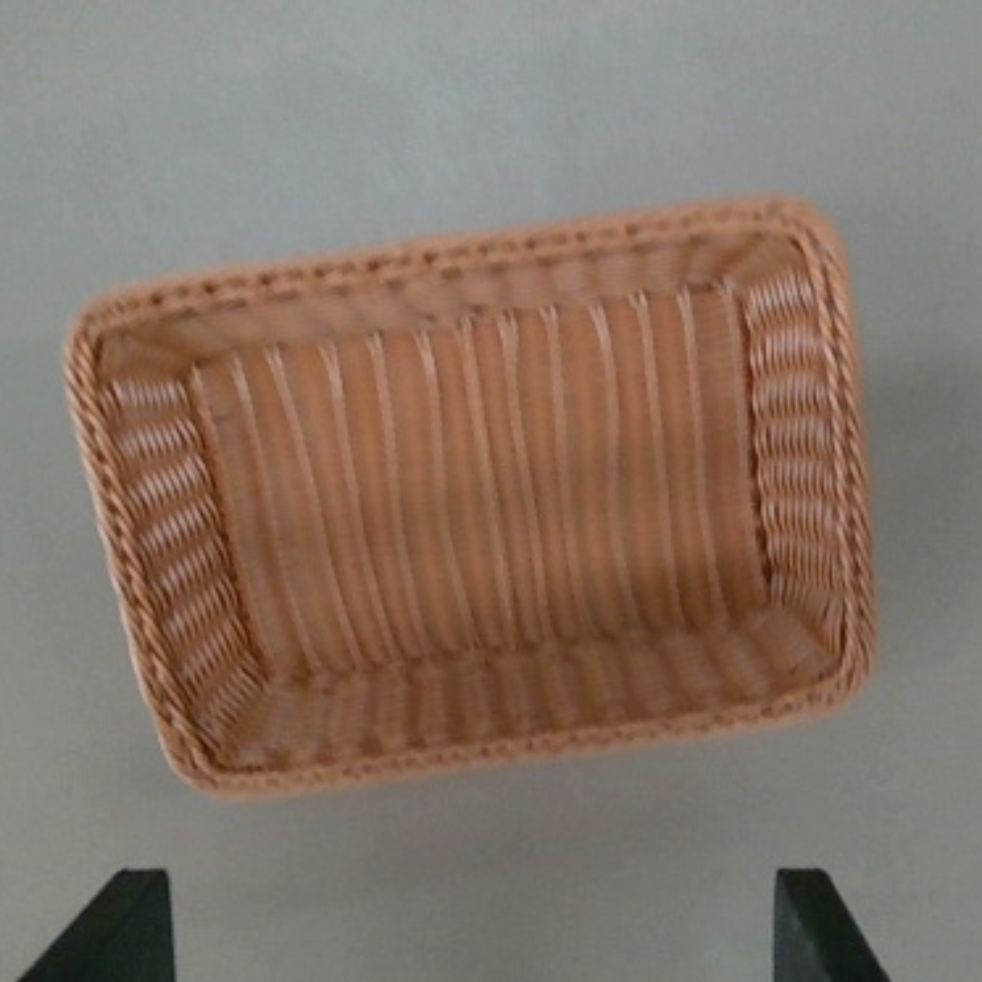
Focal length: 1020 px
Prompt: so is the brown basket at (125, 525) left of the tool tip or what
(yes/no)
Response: yes

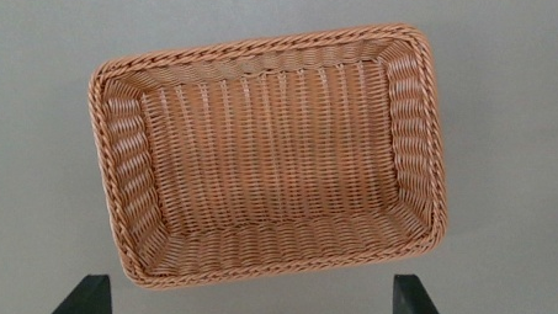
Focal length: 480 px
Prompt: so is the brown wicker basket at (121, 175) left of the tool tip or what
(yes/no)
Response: yes

